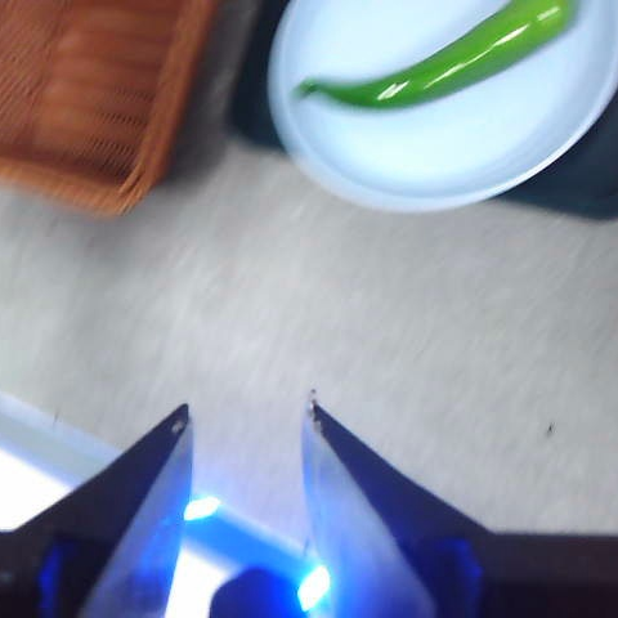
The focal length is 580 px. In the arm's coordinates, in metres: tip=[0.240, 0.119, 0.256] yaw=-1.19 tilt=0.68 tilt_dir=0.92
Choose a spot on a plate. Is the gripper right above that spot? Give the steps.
Plate: at (393, 147)
Going straight down, the gripper lands at: (396, 424)
Gap right in the picture ≈ 0.007 m
Gap up in the picture ≈ 0.176 m
Picture right, in the arm's axes = (cos(yaw), sin(yaw)) = (cos(-1.19), sin(-1.19)) = (0.372, -0.928)
Picture up, in the arm's axes = (-sin(yaw), cos(yaw)) = (0.928, 0.372)
Move = gap right × picture right + gap up × picture up = 0.007 × (0.372, -0.928) + 0.176 × (0.928, 0.372) = (0.166, 0.059) m
Goal = tip + move = (0.240, 0.119) + (0.166, 0.059) = (0.406, 0.178) m
Distance to move = √(0.166² + 0.059²) = 0.176 m
Lined up (within 0.02 m)? 0.176 ≥ 0.02, so no
